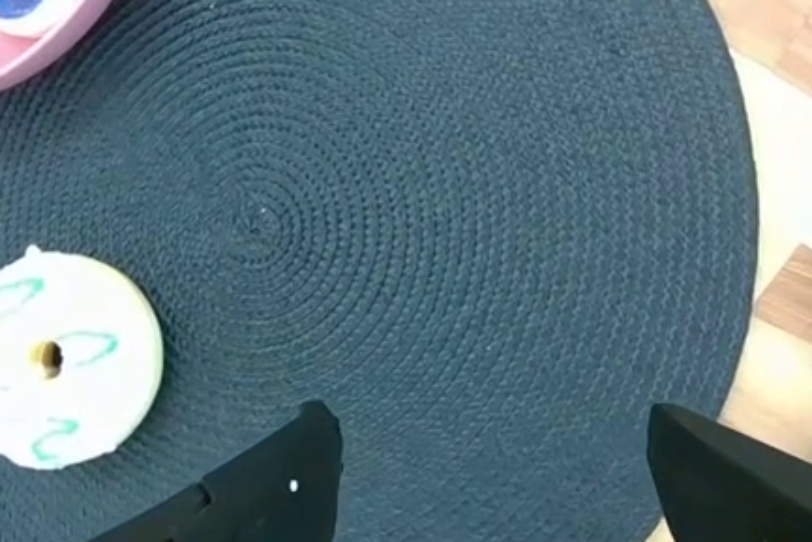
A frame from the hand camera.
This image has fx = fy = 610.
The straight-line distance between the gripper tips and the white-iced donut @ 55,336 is 19 centimetres.
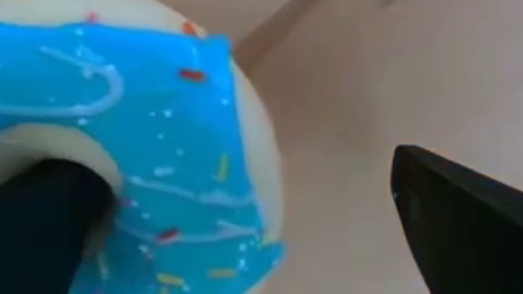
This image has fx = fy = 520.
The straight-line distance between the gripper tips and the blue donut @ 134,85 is 4 centimetres.
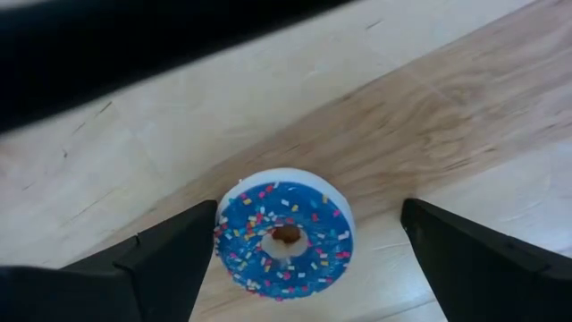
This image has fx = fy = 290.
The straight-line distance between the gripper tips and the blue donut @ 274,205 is 2 centimetres.
